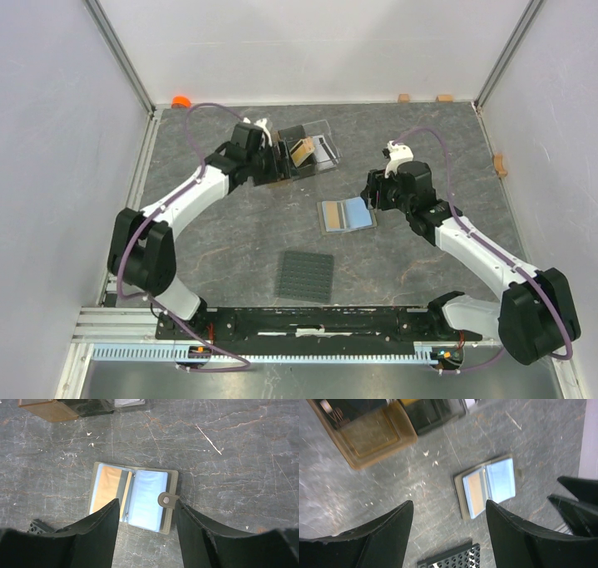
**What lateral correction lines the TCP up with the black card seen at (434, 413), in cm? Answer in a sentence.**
The sideways correction needed to align the end effector with the black card seen at (434, 413) is 2.4 cm to the left.

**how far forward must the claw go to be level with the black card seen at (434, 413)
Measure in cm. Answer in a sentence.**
The black card seen at (434, 413) lies ahead of the gripper tips, along the gripper axis, by 17.3 cm.

